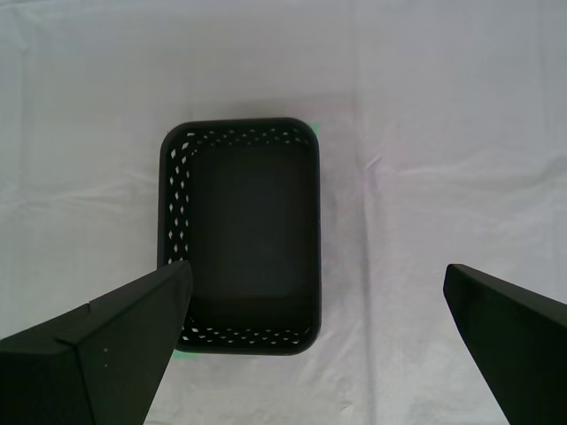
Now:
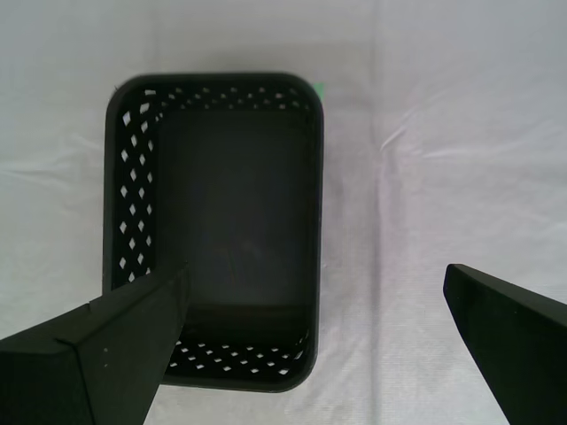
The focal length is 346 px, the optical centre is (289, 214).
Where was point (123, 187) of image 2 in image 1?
[171, 204]
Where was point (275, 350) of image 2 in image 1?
[288, 331]
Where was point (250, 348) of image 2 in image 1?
[268, 330]
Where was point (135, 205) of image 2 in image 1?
[177, 219]
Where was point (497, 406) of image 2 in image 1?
[469, 372]
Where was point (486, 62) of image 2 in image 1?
[440, 103]
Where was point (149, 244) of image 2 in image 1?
[186, 250]
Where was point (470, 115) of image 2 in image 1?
[431, 142]
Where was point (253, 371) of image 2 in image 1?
[272, 343]
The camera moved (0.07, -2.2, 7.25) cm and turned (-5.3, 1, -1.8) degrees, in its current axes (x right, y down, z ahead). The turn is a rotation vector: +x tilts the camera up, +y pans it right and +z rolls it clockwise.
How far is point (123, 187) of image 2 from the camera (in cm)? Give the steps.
In image 1: (171, 204)
Lens distortion: small
Corrected for the turn = (171, 204) rotated by (5.3, -1, 1.8) degrees = (164, 168)
Shift in x = 164 − 123 = 41 px
Pixels from centre = 164 − 289 = -125 px
Depth = (focal length × move right − pixels from centre × move ahead) / shift = (346 × 0.07 − (-125) × 7.25) / 41 = (24.22 − (-906.25)) / 41 = 930.47 / 41 = 22.7 cm
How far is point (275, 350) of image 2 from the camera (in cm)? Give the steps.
In image 1: (288, 331)
Lens distortion: small
Corrected for the turn = (288, 331) rotated by (5.3, -1, 1.8) degrees = (279, 296)
Shift in y = 296 − 350 = -54 px
Pixels from centre = 296 − 214 = 82 px
Depth = (focal length × move down − pixels from centre × move ahead) / shift = (346 × (-2.2) − 82 × 7.25) / (-54) = (-761.2 − 594.5) / (-54) = -1355.7 / (-54) = 25.1 cm
